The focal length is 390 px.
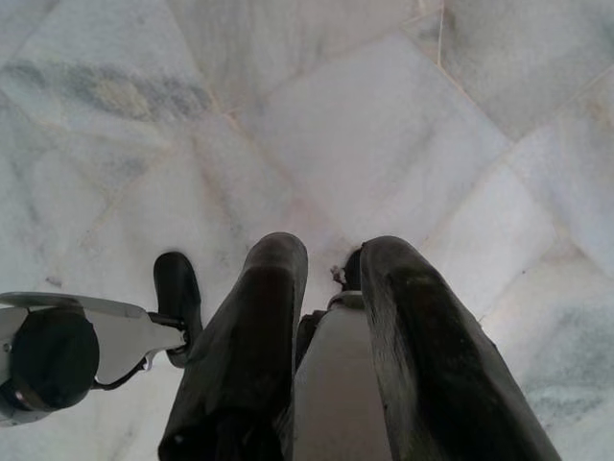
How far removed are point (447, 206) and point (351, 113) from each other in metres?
0.214

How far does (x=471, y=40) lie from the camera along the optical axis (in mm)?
605

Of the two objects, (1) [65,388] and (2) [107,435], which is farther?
(2) [107,435]

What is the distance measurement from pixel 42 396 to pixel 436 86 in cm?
62.9

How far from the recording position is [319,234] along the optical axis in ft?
2.097

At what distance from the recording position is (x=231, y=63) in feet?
2.105

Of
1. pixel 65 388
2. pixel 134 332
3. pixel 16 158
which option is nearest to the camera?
pixel 65 388

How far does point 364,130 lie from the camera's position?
2.051ft

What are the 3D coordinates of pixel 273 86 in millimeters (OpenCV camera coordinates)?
(-52, -232, 636)

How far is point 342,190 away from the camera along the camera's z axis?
632 mm

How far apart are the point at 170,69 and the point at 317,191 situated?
323 millimetres

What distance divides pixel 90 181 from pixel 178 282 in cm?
24.2

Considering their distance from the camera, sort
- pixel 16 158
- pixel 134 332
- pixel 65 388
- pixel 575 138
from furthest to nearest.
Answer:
pixel 16 158 > pixel 575 138 > pixel 134 332 > pixel 65 388

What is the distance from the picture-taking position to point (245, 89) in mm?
641

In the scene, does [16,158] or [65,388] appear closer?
[65,388]

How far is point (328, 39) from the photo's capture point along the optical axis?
0.625 meters

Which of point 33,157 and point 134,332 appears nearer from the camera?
point 134,332

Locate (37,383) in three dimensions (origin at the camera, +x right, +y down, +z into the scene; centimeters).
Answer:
(-21.1, 12.2, 30.5)

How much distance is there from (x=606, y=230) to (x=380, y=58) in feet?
1.463

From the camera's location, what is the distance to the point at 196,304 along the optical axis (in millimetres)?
645

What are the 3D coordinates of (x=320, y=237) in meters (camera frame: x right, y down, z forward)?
(0.026, 0.016, 0.639)

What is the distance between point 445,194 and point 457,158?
59 millimetres

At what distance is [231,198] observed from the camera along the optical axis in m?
0.649
